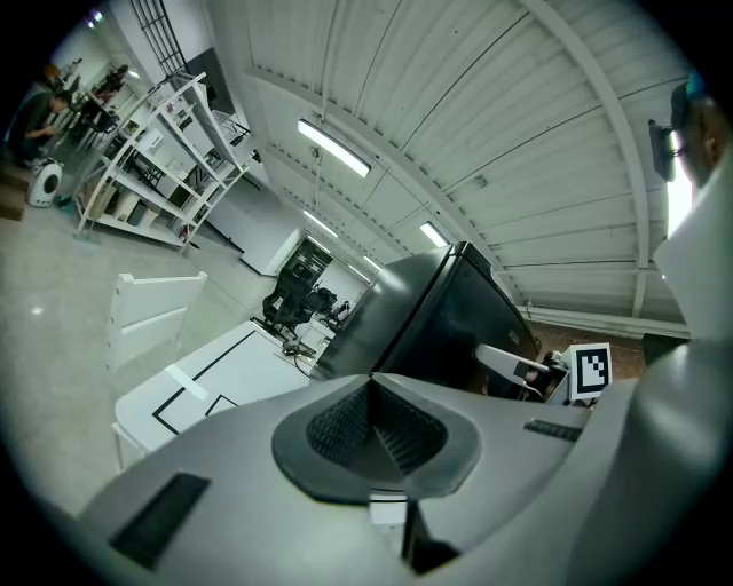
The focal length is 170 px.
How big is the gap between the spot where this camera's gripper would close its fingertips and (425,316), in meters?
0.155

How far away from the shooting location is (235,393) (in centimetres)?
27.7

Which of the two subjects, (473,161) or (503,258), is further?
(503,258)

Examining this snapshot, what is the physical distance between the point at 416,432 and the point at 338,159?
10.806 ft

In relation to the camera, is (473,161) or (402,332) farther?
(473,161)

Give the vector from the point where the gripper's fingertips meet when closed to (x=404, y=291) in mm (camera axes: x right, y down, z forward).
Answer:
(65, -53, 217)

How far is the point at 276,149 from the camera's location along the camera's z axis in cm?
283.7

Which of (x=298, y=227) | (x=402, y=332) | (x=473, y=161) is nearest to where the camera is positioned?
(x=402, y=332)

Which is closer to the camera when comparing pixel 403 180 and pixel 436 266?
pixel 436 266

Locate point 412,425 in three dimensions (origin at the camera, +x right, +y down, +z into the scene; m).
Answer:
(0.022, 0.065, 0.070)

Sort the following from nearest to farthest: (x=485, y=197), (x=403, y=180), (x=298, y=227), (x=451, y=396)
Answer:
(x=451, y=396) → (x=485, y=197) → (x=403, y=180) → (x=298, y=227)

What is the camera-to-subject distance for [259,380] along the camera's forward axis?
367mm

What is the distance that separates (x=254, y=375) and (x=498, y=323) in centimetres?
56.8

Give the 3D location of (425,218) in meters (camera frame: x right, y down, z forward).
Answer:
(0.939, -1.176, 2.574)

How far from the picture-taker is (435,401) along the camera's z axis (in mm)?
68

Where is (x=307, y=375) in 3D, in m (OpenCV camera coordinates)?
(-0.205, 0.294, 0.548)

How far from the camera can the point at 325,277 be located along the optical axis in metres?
4.538

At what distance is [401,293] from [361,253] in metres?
4.309

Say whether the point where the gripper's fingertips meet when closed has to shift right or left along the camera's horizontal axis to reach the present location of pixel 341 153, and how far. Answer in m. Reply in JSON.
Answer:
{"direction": "left", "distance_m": 0.318}

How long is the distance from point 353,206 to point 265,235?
7.951ft

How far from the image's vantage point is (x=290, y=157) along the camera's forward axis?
295.2cm

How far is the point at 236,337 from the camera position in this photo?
0.455 meters

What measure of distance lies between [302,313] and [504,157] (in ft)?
9.839

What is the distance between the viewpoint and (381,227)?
12.066 ft

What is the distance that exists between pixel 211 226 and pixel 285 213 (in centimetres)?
214.7

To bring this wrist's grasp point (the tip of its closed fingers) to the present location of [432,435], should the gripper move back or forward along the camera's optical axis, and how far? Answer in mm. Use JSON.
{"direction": "back", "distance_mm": 51}

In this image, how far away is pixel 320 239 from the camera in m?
4.464
